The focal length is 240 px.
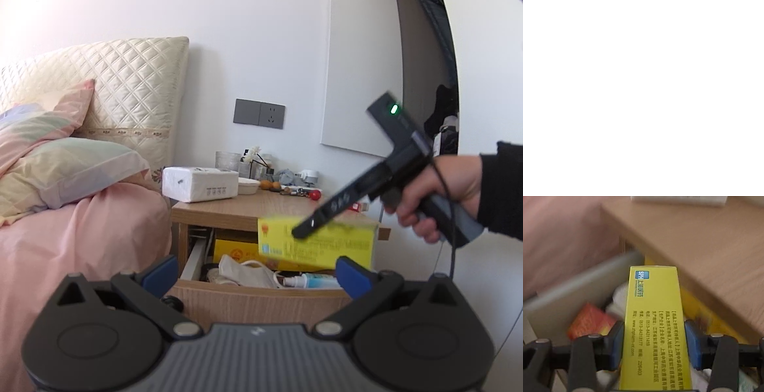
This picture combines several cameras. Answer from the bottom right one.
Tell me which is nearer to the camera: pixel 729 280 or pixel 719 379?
pixel 719 379

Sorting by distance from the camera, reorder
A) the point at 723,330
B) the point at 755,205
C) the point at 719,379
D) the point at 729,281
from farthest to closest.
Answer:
the point at 755,205
the point at 723,330
the point at 729,281
the point at 719,379

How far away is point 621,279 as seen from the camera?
13.68 inches

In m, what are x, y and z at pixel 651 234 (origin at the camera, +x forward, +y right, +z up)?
(0.259, 0.009, 0.066)

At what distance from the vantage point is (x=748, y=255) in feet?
0.803

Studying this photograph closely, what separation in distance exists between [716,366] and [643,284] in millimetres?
82

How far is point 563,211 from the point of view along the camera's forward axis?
366 millimetres

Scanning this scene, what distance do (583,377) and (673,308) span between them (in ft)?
0.245

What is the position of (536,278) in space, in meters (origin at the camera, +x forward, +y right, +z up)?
(0.376, -0.181, 0.023)

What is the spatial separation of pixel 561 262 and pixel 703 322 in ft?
0.841

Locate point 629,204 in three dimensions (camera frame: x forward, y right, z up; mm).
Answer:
(297, -19, 117)

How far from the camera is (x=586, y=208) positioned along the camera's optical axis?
15.22 inches

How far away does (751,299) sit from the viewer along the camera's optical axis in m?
0.204

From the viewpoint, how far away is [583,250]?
0.417 metres

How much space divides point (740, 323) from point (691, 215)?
0.520 feet

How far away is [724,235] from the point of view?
26.5 cm

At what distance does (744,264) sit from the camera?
23.5 cm

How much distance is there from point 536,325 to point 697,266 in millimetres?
210

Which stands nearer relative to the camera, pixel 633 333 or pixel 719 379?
pixel 719 379

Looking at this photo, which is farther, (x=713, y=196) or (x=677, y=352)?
(x=713, y=196)

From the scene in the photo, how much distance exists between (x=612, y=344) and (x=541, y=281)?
1.088ft

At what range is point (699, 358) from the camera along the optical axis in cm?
9.4

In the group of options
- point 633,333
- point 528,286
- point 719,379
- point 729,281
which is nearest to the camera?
point 719,379
